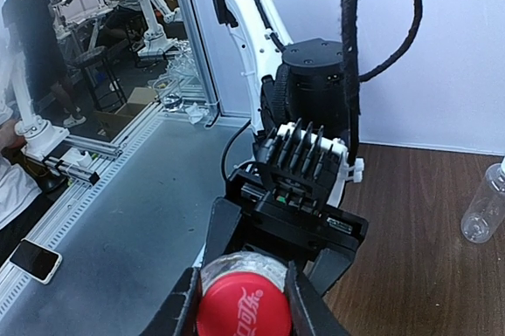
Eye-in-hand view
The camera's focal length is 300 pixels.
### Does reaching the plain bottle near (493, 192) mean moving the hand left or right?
right

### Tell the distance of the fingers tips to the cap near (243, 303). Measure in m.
0.014m

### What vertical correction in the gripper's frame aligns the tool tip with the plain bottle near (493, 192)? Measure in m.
0.135m down

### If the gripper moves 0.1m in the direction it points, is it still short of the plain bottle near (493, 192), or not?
yes

